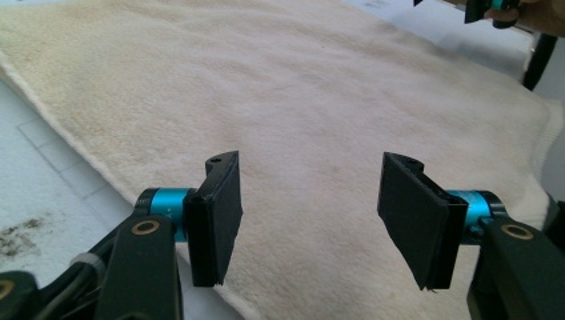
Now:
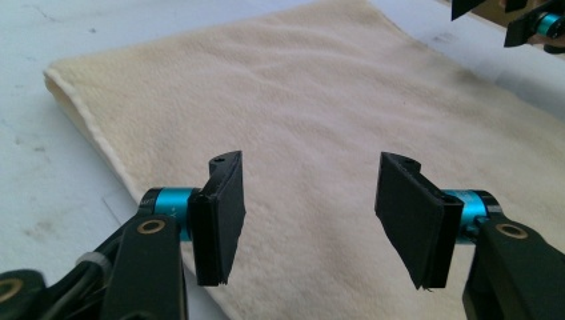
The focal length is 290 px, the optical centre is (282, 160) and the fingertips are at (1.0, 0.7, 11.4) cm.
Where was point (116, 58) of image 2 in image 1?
[35, 11]
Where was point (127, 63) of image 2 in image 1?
[47, 16]
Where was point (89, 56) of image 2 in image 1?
[6, 9]
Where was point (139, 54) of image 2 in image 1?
[60, 9]
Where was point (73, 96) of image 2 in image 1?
out of view
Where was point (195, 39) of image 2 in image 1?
[120, 0]
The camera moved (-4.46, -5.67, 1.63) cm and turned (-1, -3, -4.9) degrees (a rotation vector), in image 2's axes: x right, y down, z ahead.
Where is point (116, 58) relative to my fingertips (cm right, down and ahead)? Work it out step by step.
Same point in image 1: (35, 11)
Lens distortion: small
Without the rotation = (35, 11) rotated by (1, 3, 4.9) degrees = (71, -9)
Shift in y = -9 − 58 = -67 px
Pixels from centre = -9 − 160 = -169 px
Depth = (focal length × move down − pixels from centre × move ahead) / shift = (290 × (-5.67) − (-169) × 1.63) / (-67) = (-1644.3 − (-275.47)) / (-67) = -1368.83 / (-67) = 20.4 cm
Right of the camera = (x − centre x) × depth / focal length = (116 − 282) × 20.4 / 290 = -11.7 cm
Down from the camera = (y − centre y) × depth / focal length = (58 − 160) × 20.4 / 290 = -7.2 cm
From the fingertips = (right, down, depth) − fingertips = (-11.7, -7.2, 20.4) − (1.0, 0.7, 11.4) = (-12.7, -7.9, 9.0) cm
Would closing now pinch that exact spot? no
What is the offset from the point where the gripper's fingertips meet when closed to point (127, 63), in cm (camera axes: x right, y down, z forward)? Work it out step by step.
Same point in image 1: (47, 16)
Lens distortion: small
Without the rotation = (47, 16) rotated by (1, 3, 4.9) degrees = (82, -3)
Shift in y = -3 − 63 = -66 px
Pixels from centre = -3 − 160 = -163 px
Depth = (focal length × move down − pixels from centre × move ahead) / shift = (290 × (-5.67) − (-163) × 1.63) / (-66) = (-1644.3 − (-265.69)) / (-66) = -1378.61 / (-66) = 20.9 cm
Right of the camera ≈ -11.4 cm
Down from the camera ≈ -7.0 cm
From the fingertips = (right, down, depth) − fingertips = (-11.4, -7.0, 20.9) − (1.0, 0.7, 11.4) = (-12.4, -7.7, 9.5) cm
Would closing now pinch that exact spot? no
